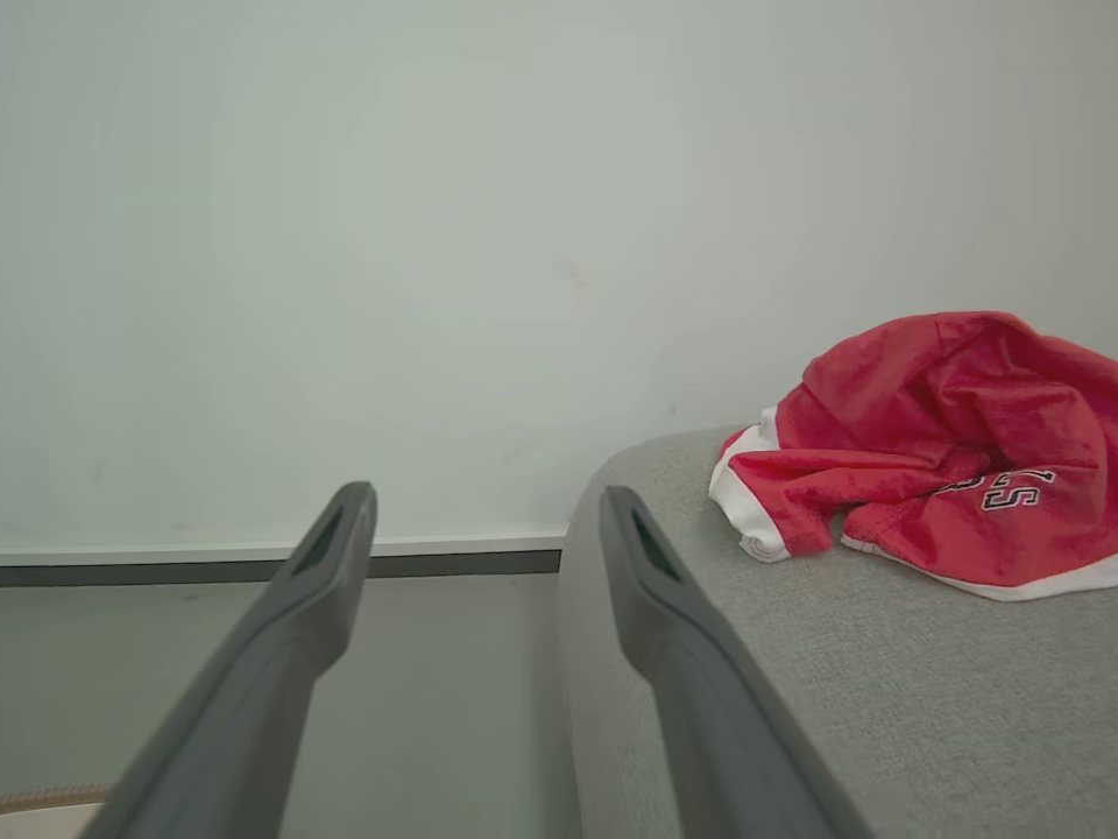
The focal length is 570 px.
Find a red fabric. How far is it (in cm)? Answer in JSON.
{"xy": [948, 400], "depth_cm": 28.7}
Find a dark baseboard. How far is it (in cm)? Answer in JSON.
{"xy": [503, 561], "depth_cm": 82.5}
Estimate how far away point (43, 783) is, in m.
0.568
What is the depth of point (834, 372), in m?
0.342
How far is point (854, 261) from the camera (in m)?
0.629
